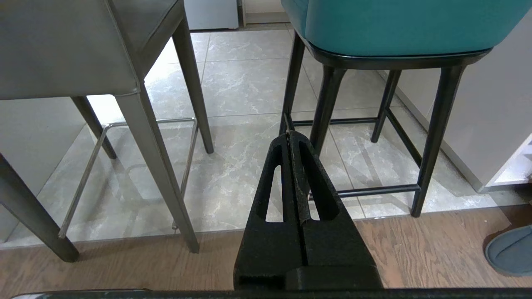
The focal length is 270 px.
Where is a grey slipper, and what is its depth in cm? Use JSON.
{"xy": [511, 249], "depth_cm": 73.7}
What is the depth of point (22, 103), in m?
0.923
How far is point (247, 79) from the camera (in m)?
1.564
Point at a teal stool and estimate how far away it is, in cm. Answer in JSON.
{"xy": [395, 25], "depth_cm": 43.0}
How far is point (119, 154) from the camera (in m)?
1.107
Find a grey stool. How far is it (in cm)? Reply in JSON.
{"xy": [67, 46], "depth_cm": 37.3}
